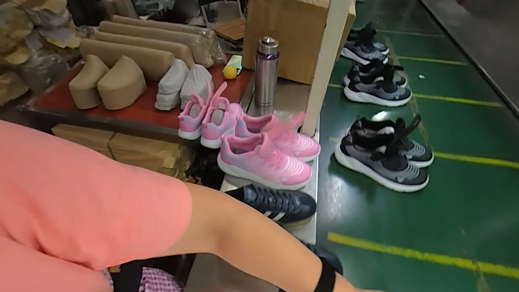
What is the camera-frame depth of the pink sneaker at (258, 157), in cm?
61.6
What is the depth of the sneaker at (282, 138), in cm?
64.7
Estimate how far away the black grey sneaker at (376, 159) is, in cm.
67.2
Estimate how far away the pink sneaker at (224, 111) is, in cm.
67.3
